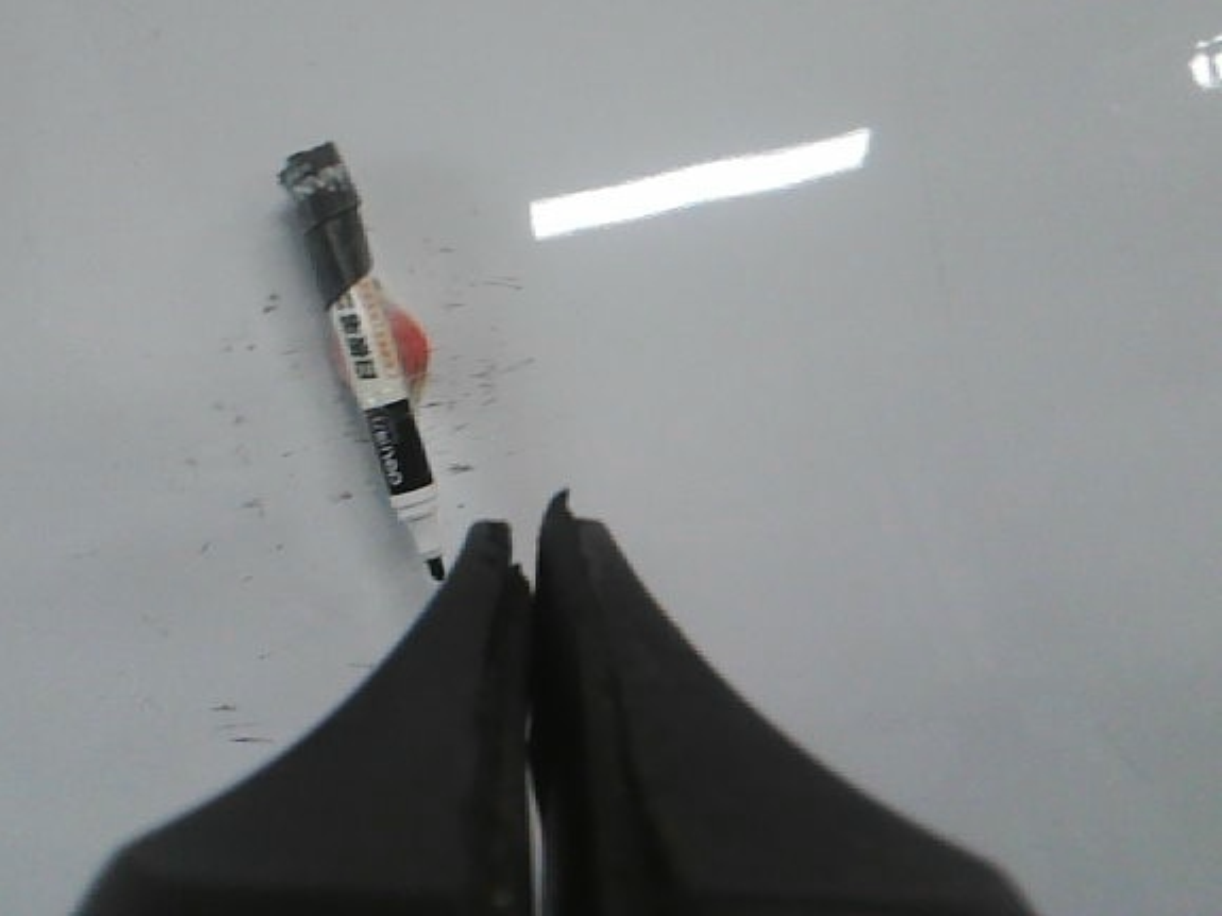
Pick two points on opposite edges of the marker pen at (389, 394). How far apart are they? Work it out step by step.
True size ≈ 12.7 cm
Edge pixels: (306, 152), (441, 546)
Apparent size = √((441 - 306)² + (546 - 152)²) = 416 px
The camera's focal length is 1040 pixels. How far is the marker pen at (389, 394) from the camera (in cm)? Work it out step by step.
Depth = focal length × true size / apparent size = 1040 × 12.7 / 416 = 31.8 cm
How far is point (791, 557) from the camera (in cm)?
35.5
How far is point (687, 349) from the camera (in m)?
0.348
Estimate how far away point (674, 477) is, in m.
0.350
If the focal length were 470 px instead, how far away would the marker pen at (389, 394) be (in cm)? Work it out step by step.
Depth = focal length × true size / apparent size = 470 × 12.7 / 416 = 14.3 cm
